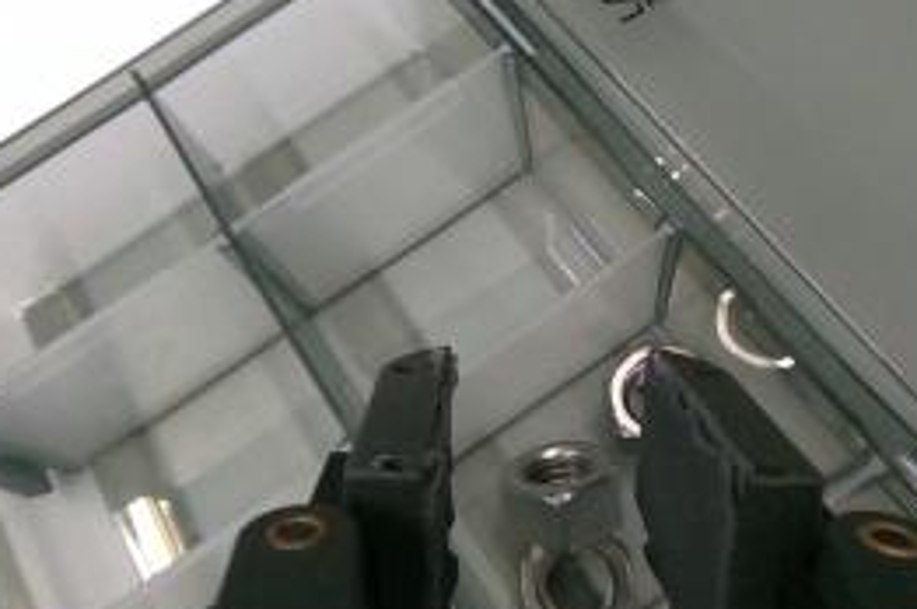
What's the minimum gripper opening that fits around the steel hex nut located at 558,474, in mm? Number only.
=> 18
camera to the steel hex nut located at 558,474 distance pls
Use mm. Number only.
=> 136
